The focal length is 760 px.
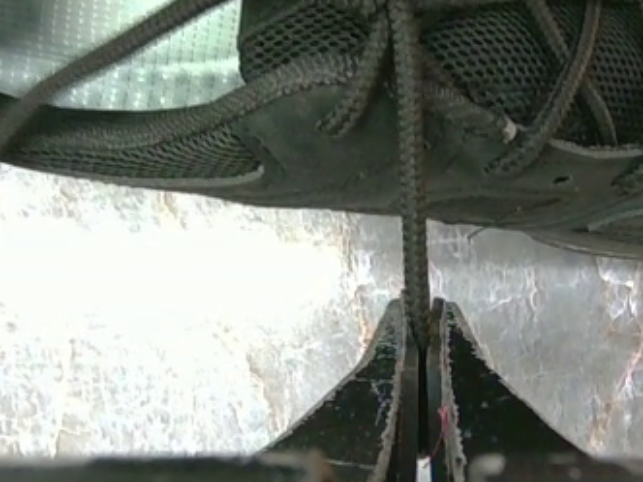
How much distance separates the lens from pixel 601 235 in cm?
17.4

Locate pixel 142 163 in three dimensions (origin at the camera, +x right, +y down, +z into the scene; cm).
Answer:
(-3.3, -1.4, 14.6)

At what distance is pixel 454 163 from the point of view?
0.428 ft

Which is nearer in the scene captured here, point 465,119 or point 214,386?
point 465,119

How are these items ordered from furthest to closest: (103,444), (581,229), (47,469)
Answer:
1. (103,444)
2. (581,229)
3. (47,469)

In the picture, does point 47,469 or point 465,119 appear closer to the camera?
point 47,469

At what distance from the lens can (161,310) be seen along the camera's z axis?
0.24m

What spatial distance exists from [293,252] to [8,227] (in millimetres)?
87

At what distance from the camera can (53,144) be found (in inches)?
5.85

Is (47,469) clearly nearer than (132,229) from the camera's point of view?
Yes

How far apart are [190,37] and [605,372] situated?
15.8 centimetres

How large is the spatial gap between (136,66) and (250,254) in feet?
0.24

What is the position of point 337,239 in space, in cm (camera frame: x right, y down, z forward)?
(0.6, -0.1, 23.6)

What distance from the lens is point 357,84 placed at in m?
0.12

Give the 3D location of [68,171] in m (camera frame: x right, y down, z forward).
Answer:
(-0.048, -0.014, 0.155)

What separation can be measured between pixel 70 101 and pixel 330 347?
0.11 metres

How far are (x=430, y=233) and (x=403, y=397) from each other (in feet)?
0.45

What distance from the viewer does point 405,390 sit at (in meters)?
0.10

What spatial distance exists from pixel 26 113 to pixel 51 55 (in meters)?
0.04

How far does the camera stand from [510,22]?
5.21 inches

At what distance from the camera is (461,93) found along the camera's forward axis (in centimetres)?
12.7

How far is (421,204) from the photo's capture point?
0.12m

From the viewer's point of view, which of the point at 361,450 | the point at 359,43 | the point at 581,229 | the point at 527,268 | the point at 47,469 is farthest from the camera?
the point at 527,268
